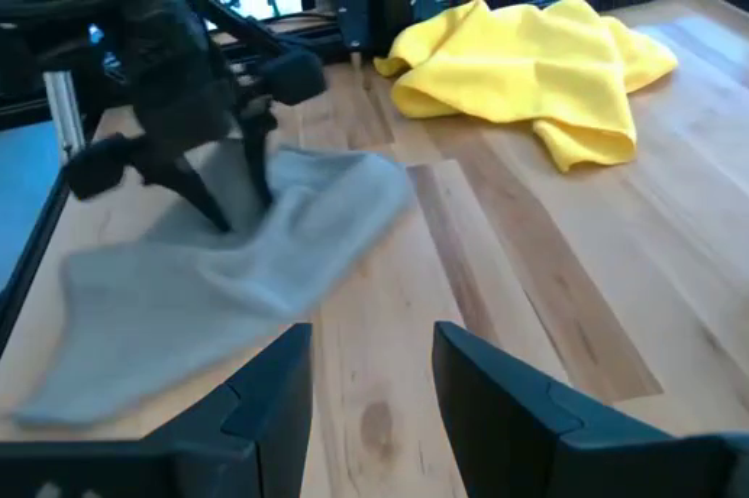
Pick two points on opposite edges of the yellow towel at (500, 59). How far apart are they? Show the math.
Actual span ≈ 22.9 cm
Edge pixels: (408, 27), (627, 105)
Apparent span = sqrt((627 - 408)^2 + (105 - 27)^2) = 232 px
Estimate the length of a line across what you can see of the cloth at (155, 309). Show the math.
Actual span ≈ 32.4 cm
Edge pixels: (15, 417), (362, 152)
Apparent span = sqrt((362 - 15)^2 + (417 - 152)^2) = 437 px
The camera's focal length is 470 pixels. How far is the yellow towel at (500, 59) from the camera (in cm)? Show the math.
Depth = focal length * actual span / apparent span = 470 * 22.9 / 232 = 46.4 cm
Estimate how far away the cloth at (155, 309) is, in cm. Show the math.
Depth = focal length * actual span / apparent span = 470 * 32.4 / 437 = 34.8 cm
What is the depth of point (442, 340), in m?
0.098
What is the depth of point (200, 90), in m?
0.254
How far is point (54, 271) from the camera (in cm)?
37.8
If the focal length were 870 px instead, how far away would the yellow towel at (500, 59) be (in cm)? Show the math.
Depth = focal length * actual span / apparent span = 870 * 22.9 / 232 = 85.9 cm
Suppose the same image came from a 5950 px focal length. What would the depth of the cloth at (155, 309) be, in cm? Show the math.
Depth = focal length * actual span / apparent span = 5950 * 32.4 / 437 = 441.1 cm
